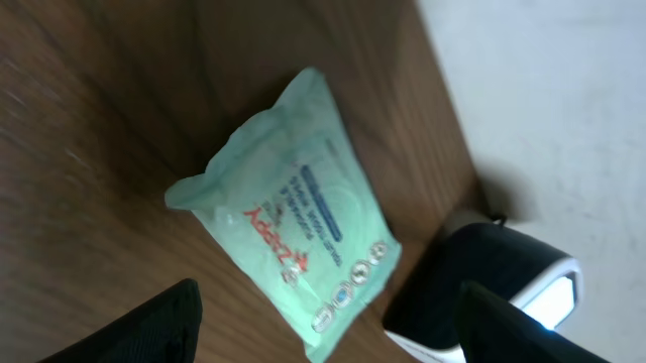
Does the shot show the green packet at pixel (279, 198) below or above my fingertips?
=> above
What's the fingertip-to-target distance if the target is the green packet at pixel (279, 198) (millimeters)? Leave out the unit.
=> 53
